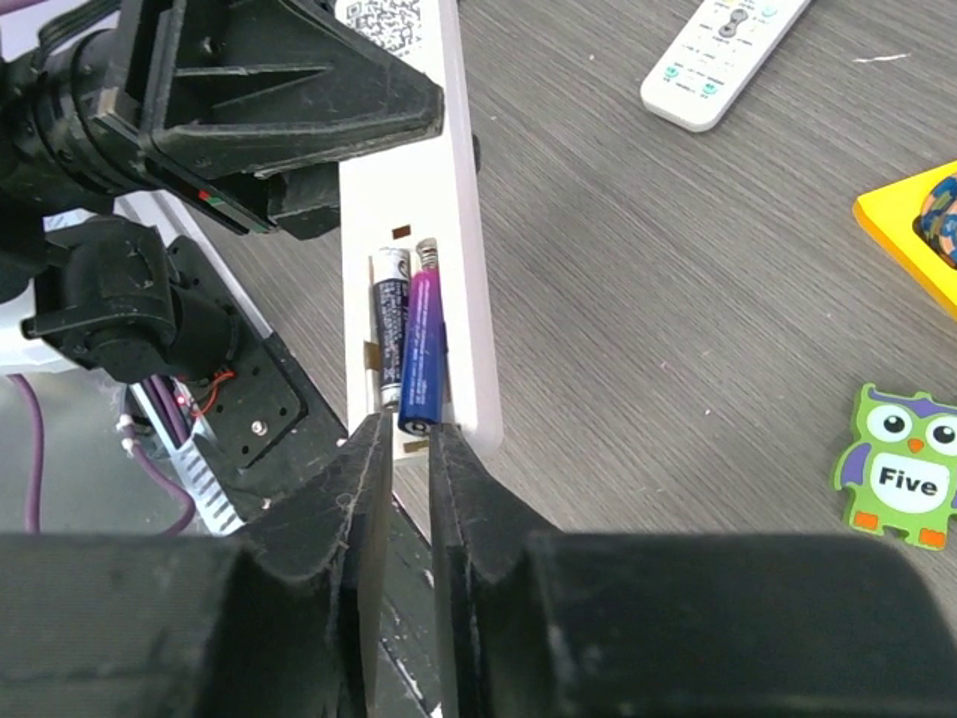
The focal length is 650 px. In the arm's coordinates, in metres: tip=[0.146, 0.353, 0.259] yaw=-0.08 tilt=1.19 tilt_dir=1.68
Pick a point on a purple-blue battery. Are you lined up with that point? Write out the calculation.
Purple-blue battery: at (423, 343)
Going straight down, the gripper lands at: (420, 438)
Error right in the image ≈ 0.003 m
Error up in the image ≈ 0.022 m
Image right, in the arm's axes = (cos(yaw), sin(yaw)) = (cos(-0.08), sin(-0.08)) = (0.997, -0.080)
Image up, in the arm's axes = (-sin(yaw), cos(yaw)) = (0.080, 0.997)
Move = error right × image right + error up × image up = 0.003 × (0.997, -0.080) + 0.022 × (0.080, 0.997) = (0.005, 0.022) m
New position = tip + move = (0.146, 0.353) + (0.005, 0.022) = (0.151, 0.375) m
Length of the move = √(0.005² + 0.022²) = 0.023 m
Lined up (within 0.02 m)? 0.023 ≥ 0.02, so no
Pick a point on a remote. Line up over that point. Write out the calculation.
Remote: at (722, 45)
Going straight down, the gripper lands at: (420, 438)
Error right in the image ≈ 0.092 m
Error up in the image ≈ 0.246 m
Image right, in the arm's axes = (cos(yaw), sin(yaw)) = (cos(-0.08), sin(-0.08)) = (0.997, -0.080)
Image up, in the arm's axes = (-sin(yaw), cos(yaw)) = (0.080, 0.997)
Move = error right × image right + error up × image up = 0.092 × (0.997, -0.080) + 0.246 × (0.080, 0.997) = (0.111, 0.238) m
New position = tip + move = (0.146, 0.353) + (0.111, 0.238) = (0.257, 0.591) m
Length of the move = √(0.111² + 0.238²) = 0.263 m
Lined up already (within 0.02 m)? 0.263 ≥ 0.02, so no
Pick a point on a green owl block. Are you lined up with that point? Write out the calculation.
Green owl block: at (903, 471)
Going straight down, the gripper lands at: (420, 438)
Error right in the image ≈ 0.142 m
Error up in the image ≈ 0.006 m (as if seen from straight overhead; perspective puts the point's pixel below the landing spot)
Image right, in the arm's axes = (cos(yaw), sin(yaw)) = (cos(-0.08), sin(-0.08)) = (0.997, -0.080)
Image up, in the arm's axes = (-sin(yaw), cos(yaw)) = (0.080, 0.997)
Move = error right × image right + error up × image up = 0.142 × (0.997, -0.080) + 0.006 × (0.080, 0.997) = (0.142, -0.005) m
New position = tip + move = (0.146, 0.353) + (0.142, -0.005) = (0.288, 0.348) m
Length of the move = √(0.142² + (-0.005)²) = 0.142 m
Lined up (within 0.02 m)? 0.142 ≥ 0.02, so no
